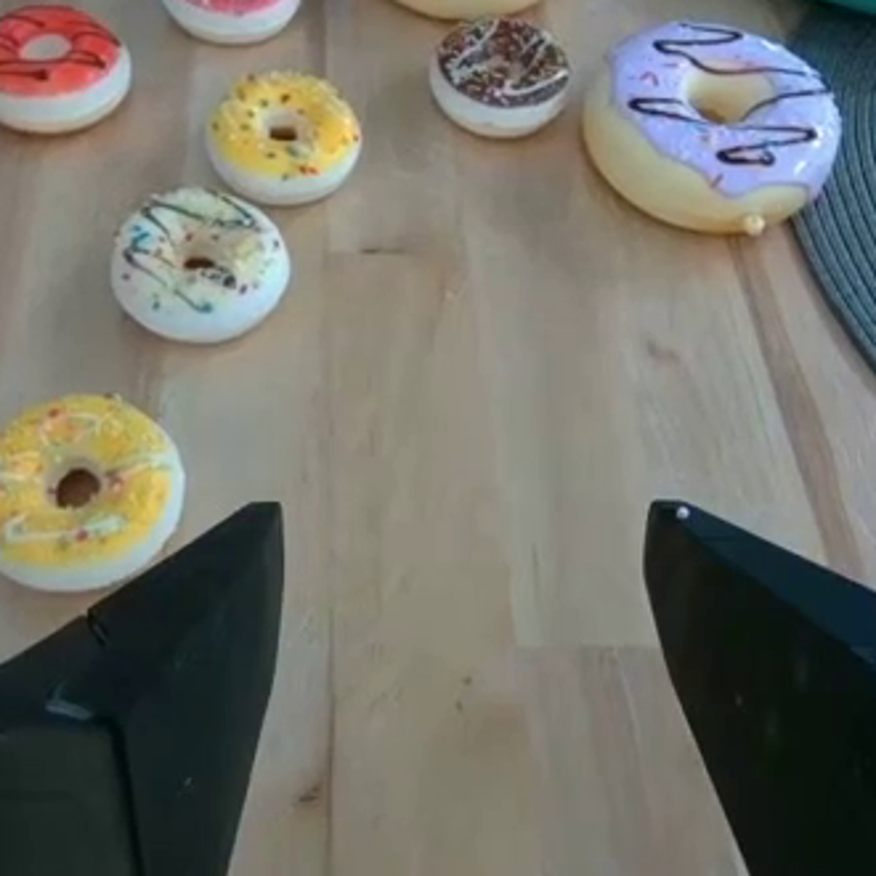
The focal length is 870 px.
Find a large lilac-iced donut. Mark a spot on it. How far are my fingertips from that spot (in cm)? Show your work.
Where the fingertips would meet: at (485, 548), depth ≈ 10.9 cm
Large lilac-iced donut: at (710, 123), depth ≈ 27.4 cm
Ahead = object depth - fingertip depth = 27.4 - 10.9 = 16.5 cm
Right of the fingertips ≈ 8.7 cm
Down from the fingertips ≈ -10.6 cm
Distance = √(ahead² + right² + down²) = √(16.5² + 8.7² + (-10.6)²) = 21.5 cm
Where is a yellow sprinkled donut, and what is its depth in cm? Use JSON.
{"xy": [75, 484], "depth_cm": 21.0}
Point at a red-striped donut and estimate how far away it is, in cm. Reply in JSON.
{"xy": [49, 62], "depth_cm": 27.0}
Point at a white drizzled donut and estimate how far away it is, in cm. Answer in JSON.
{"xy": [200, 264], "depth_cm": 23.9}
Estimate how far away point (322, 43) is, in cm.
31.6
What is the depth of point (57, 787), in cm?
4.9
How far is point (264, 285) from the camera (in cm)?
23.8
